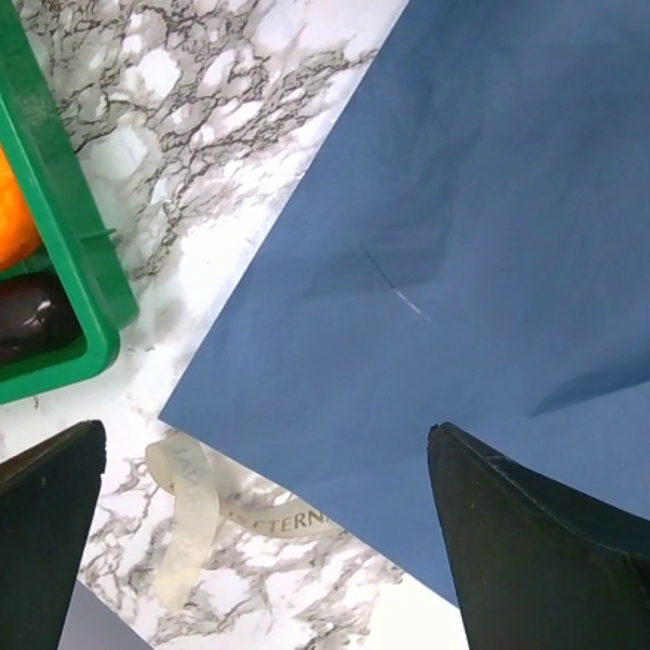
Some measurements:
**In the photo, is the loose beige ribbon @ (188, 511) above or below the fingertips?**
In the photo, the loose beige ribbon @ (188, 511) is below the fingertips.

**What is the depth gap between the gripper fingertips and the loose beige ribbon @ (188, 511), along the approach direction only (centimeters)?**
Approximately 6 centimeters.

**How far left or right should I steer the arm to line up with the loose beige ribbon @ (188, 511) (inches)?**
Should be 2 inches left.

